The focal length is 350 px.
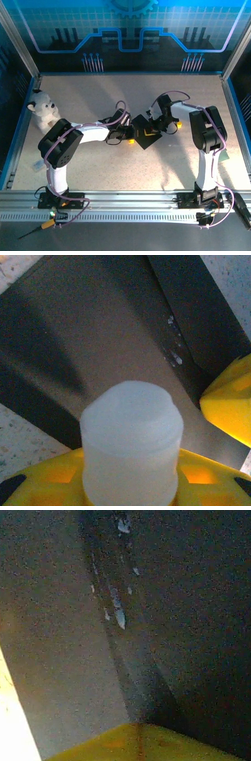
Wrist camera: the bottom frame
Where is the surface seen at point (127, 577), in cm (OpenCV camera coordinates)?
(0.0, -1.3, 8.0)

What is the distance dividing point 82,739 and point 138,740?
0.138 ft

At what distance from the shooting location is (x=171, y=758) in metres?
0.073

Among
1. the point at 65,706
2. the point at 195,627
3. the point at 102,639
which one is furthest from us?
the point at 65,706

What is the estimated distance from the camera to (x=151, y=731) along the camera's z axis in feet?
0.281

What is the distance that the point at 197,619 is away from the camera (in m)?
0.071

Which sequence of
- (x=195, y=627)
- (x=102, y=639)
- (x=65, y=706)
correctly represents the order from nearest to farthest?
1. (x=195, y=627)
2. (x=102, y=639)
3. (x=65, y=706)

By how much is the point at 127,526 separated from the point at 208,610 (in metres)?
0.025

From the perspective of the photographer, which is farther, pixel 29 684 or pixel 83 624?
pixel 29 684

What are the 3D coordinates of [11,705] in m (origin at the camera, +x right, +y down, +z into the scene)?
(-0.046, 0.028, 0.146)

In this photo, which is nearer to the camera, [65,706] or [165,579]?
[165,579]

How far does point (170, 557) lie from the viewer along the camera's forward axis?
7.0 centimetres

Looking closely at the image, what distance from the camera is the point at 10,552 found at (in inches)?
4.27

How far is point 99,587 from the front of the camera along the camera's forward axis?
0.088 metres

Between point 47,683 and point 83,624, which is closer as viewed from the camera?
point 83,624

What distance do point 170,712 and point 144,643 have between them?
1.8cm

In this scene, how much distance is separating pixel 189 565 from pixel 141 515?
0.048 feet

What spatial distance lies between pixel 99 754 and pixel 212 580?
4.2cm

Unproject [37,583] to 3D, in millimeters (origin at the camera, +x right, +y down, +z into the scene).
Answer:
(-26, -16, 104)

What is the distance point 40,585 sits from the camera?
104mm

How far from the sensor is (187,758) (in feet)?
0.239

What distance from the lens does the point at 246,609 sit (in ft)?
0.208
